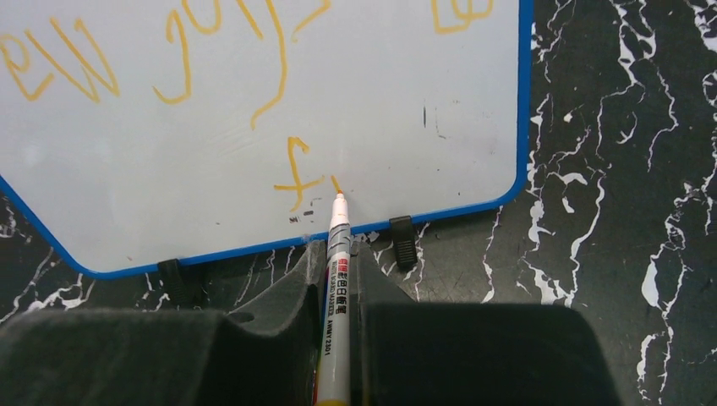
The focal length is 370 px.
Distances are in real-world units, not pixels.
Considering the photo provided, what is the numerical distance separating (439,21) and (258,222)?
0.15 metres

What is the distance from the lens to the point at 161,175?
20.3 centimetres

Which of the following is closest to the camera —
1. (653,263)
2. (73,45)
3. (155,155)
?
(73,45)

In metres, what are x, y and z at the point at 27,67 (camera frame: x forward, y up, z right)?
(0.167, 0.064, -0.153)

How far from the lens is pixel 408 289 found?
0.775ft

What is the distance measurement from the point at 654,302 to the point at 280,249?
23.4 centimetres

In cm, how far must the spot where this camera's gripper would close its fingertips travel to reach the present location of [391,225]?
8.0

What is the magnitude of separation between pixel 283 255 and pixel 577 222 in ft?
0.64

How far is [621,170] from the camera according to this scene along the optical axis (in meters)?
0.24

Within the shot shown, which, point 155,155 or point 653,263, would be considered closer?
point 155,155

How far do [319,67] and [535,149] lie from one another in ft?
0.54

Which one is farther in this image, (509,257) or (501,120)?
(509,257)

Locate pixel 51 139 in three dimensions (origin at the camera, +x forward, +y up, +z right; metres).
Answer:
(0.187, 0.035, -0.159)

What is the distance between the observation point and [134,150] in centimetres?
19.3

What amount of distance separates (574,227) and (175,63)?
0.25m

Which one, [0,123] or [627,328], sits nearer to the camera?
[0,123]

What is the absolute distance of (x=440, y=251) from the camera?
241mm

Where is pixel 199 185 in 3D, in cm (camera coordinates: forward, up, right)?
(20.8, 1.2, -9.1)

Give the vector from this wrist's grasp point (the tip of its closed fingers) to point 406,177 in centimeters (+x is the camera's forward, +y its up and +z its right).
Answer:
(6.4, 3.5, 3.5)

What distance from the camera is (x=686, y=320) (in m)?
0.20

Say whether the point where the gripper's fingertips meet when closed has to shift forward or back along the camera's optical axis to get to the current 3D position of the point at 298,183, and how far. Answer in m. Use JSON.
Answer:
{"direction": "forward", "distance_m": 0.062}

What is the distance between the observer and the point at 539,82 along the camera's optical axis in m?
0.27

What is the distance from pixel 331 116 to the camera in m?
0.19

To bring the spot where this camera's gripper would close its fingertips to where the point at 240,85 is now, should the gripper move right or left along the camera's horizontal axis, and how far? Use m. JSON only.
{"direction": "left", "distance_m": 0.050}

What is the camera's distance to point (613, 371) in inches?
7.96

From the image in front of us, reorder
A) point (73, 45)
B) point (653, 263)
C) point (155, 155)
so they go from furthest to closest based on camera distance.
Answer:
point (653, 263), point (155, 155), point (73, 45)

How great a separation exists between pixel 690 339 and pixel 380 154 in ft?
0.66
